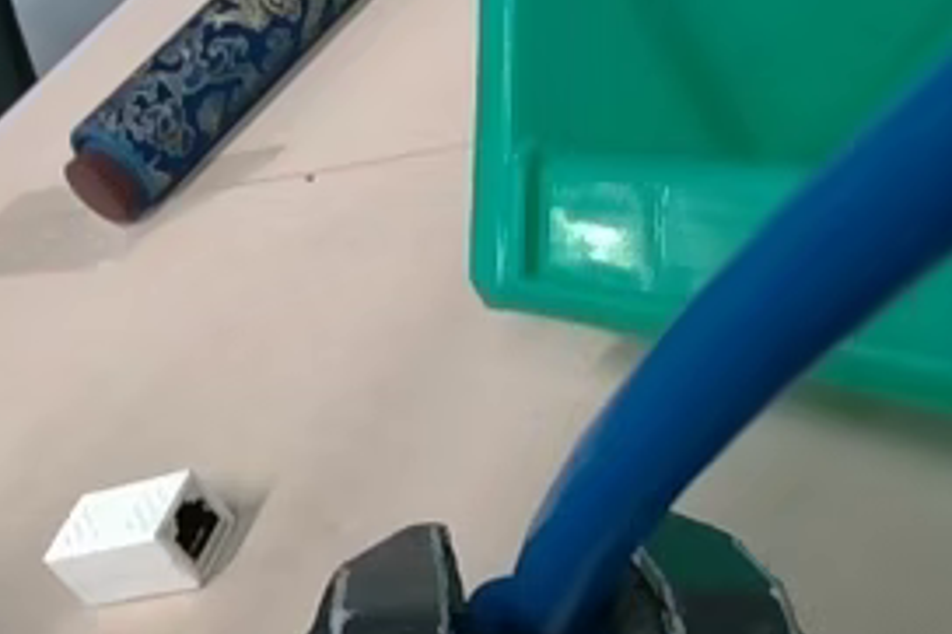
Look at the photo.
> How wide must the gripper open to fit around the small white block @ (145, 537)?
22 millimeters.
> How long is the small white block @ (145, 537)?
38 millimeters.
